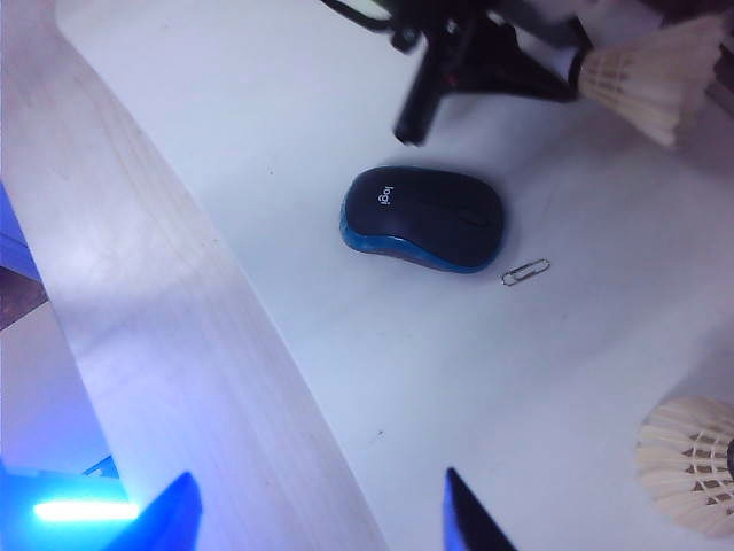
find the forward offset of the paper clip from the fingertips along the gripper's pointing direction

20.0 cm.

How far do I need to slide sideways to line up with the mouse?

Right by 3.4 cm.

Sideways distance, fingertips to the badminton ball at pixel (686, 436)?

Right by 14.5 cm.

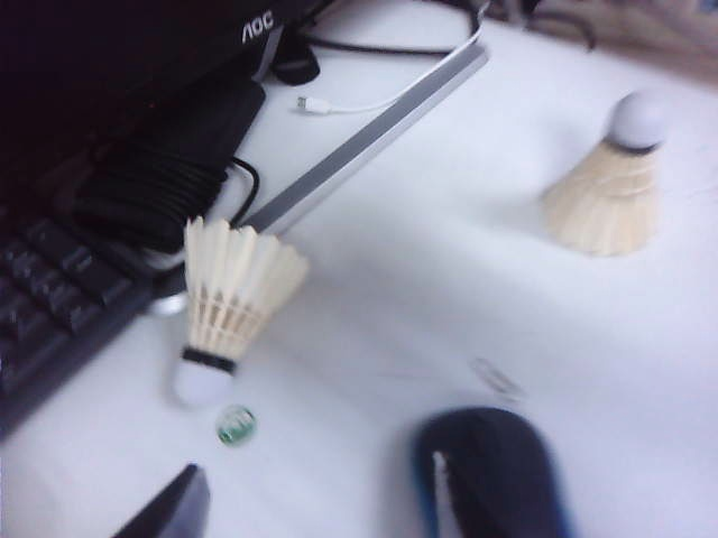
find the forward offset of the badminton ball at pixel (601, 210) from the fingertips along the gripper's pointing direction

19.1 cm.

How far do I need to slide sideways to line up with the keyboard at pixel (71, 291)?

Left by 14.7 cm.

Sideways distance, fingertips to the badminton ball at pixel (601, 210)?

Right by 13.2 cm.

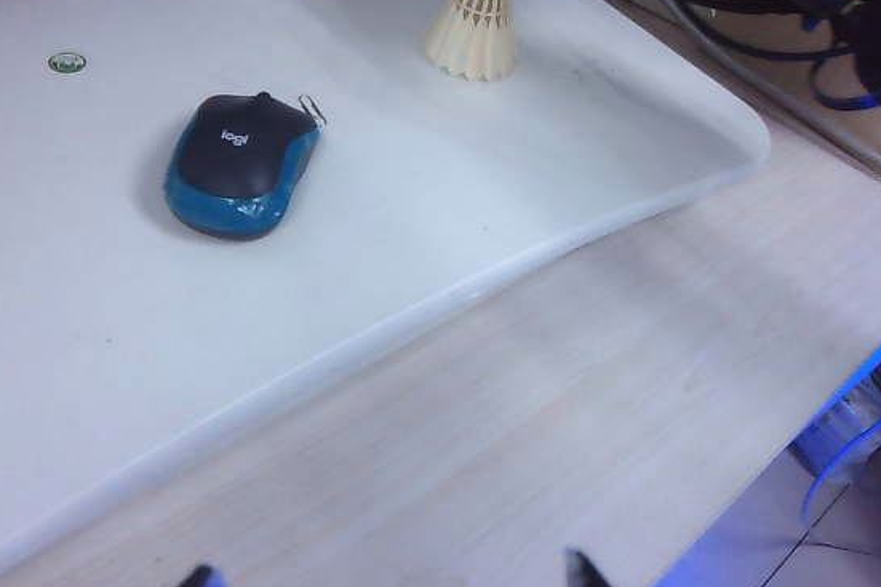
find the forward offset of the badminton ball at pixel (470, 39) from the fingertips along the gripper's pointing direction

40.0 cm.

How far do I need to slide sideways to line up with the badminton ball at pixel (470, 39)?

Right by 0.9 cm.

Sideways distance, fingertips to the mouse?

Left by 9.1 cm.

